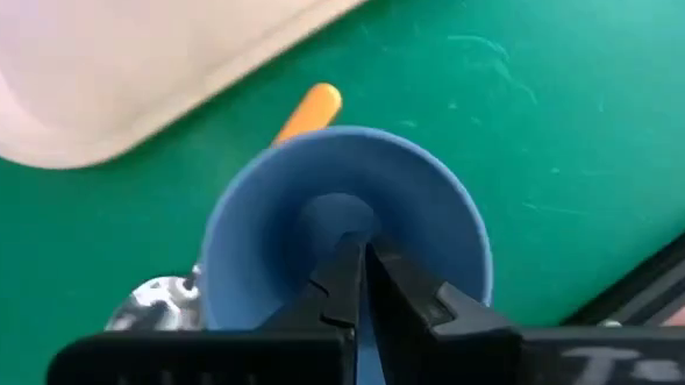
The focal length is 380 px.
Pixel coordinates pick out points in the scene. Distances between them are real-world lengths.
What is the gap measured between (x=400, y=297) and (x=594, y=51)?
0.215 m

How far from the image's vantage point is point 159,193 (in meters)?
0.202

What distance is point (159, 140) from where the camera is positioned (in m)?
0.204

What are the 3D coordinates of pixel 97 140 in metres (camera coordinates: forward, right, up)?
(0.202, -0.135, 0.029)

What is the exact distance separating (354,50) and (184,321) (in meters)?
0.167

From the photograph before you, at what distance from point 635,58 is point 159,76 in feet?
0.870

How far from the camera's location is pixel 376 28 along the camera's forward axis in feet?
0.689

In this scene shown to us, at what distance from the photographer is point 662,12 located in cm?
21.3

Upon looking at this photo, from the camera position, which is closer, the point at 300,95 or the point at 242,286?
the point at 242,286

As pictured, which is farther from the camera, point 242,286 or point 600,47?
point 600,47

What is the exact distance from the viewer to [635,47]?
0.212m

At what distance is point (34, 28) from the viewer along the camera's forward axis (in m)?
0.207

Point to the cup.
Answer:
(348, 233)

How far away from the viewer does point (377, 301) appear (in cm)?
8.8

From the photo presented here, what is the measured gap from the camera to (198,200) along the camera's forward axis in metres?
0.203

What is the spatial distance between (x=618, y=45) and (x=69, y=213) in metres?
0.318

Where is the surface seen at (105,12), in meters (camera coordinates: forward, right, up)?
(0.208, -0.135, 0.102)
